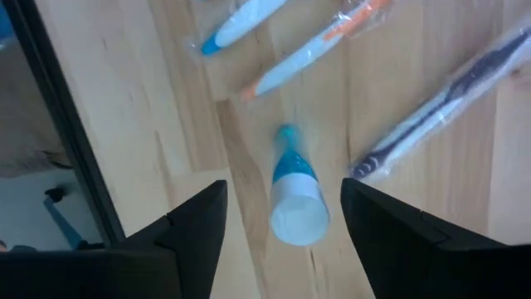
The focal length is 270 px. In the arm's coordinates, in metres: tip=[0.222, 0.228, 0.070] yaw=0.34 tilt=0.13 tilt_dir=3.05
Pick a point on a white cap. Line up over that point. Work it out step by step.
White cap: pixel (296, 203)
Going straight down, the gripper lands at: (290, 192)
Gap right in the picture ≈ 0.003 m
Gap up in the picture ≈ 0.003 m
Picture right, in the arm's axes = (cos(yaw), sin(yaw)) = (cos(0.34), sin(0.34)) = (0.943, 0.333)
Picture up, in the arm's axes = (-sin(yaw), cos(yaw)) = (-0.333, 0.943)
Move = gap right · picture right + gap up · picture up = 0.003 · (0.943, 0.333) + 0.003 · (-0.333, 0.943) = (0.002, 0.004) m
Goal = tip + move = (0.222, 0.228) + (0.002, 0.004) = (0.224, 0.232) m
Length of the move = √(0.002² + 0.004²) = 0.004 m
Lined up to begin with (within 0.02 m)? 0.004 < 0.02, so yes
